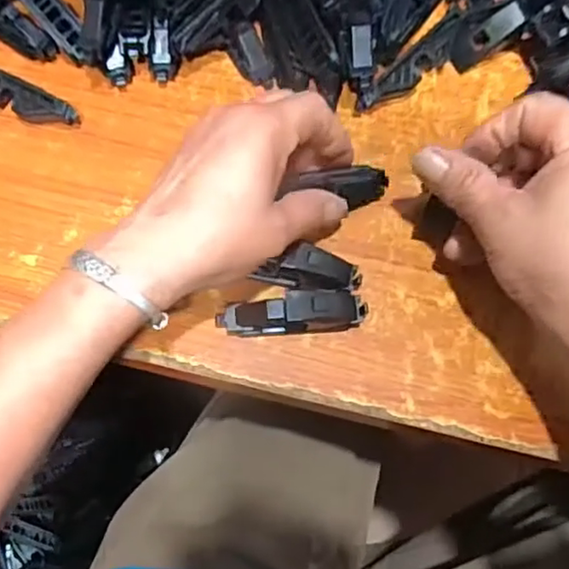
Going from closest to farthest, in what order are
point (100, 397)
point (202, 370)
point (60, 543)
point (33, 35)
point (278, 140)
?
point (278, 140) < point (202, 370) < point (33, 35) < point (60, 543) < point (100, 397)

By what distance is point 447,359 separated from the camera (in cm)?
35.7

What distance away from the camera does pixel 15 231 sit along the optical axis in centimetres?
36.5

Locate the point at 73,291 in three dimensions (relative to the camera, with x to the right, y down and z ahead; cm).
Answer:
(-9.8, 0.4, 27.5)

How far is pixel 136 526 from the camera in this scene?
0.419 metres

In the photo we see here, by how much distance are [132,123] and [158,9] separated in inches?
2.48

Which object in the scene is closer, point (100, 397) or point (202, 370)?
point (202, 370)

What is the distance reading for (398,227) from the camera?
1.261 ft

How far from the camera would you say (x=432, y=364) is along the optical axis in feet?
1.166

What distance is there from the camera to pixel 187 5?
15.55 inches

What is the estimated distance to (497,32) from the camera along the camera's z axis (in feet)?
1.345

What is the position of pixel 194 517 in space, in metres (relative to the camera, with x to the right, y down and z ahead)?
(-0.062, 0.162, 0.397)

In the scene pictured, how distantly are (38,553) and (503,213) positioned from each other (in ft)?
1.848

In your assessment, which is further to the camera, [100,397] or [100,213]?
[100,397]

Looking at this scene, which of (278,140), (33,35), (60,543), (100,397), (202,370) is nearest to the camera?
(278,140)

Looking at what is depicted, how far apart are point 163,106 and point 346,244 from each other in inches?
5.65

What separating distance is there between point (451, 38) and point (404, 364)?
0.197m

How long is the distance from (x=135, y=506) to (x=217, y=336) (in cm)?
17.4

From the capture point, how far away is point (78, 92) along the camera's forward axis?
1.311ft

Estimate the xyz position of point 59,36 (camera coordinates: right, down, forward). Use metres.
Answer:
(-0.142, -0.149, 0.399)

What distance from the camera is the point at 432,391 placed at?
1.146 feet

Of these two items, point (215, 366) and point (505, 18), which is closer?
point (215, 366)

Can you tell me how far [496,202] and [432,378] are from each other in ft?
0.319
